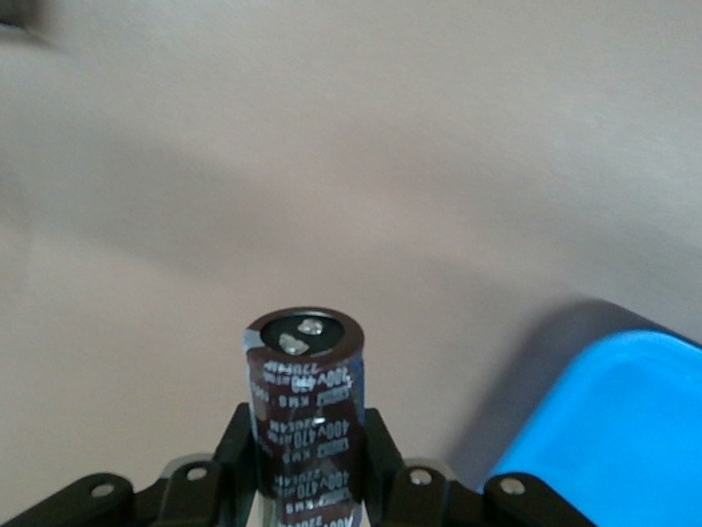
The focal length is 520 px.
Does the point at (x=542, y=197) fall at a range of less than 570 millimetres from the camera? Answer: yes
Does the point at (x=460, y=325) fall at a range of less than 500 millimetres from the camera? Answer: yes
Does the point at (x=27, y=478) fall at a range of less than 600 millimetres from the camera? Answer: yes
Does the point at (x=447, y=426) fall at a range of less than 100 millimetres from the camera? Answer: no
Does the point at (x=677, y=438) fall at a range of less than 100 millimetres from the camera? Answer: no
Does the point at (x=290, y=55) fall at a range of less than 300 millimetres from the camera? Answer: yes
